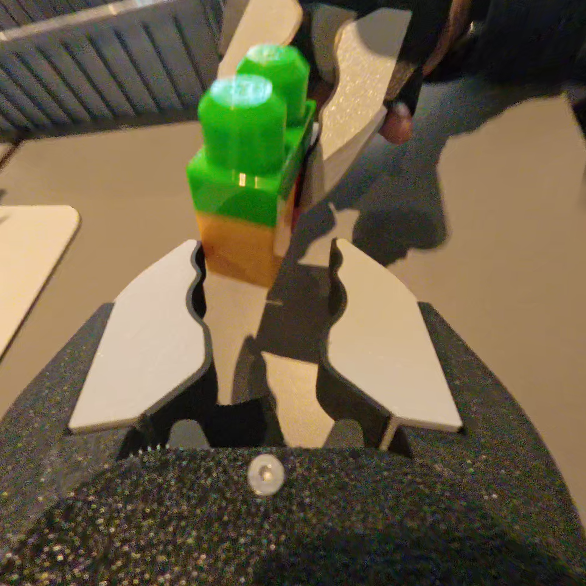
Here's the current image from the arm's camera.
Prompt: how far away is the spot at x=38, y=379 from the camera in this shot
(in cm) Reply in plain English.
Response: Along the camera's viewing axis, the spot at x=38, y=379 is 6.7 cm out.

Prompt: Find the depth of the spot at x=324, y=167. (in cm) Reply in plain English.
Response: The range from the camera to the spot at x=324, y=167 is 13.3 cm.

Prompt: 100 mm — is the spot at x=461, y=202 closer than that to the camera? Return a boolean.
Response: False

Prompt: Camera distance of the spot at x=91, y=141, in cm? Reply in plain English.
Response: The distance between the lens and the spot at x=91, y=141 is 33.2 cm.

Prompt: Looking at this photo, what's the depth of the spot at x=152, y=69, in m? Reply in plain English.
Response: The distance from the camera to the spot at x=152, y=69 is 0.288 m.

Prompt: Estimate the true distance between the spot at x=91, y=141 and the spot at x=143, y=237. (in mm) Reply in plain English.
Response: Going straight from the spot at x=91, y=141 to the spot at x=143, y=237 covers 191 mm.

